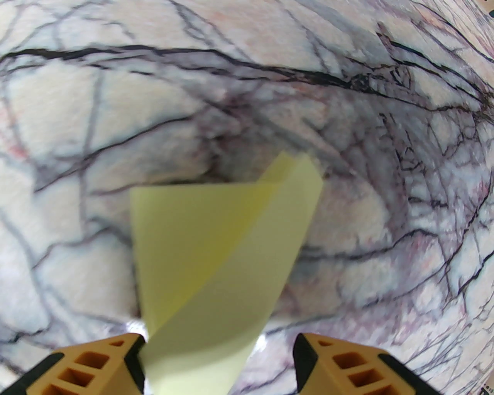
**Question:** Give the end-effector-frame move to the paper at pixel <217, 250>, all three parts.
A. left 0.5 cm / down 2.3 cm / forward 2.1 cm B. left 0.5 cm / up 2.3 cm / forward 2.1 cm
**Answer:** B.

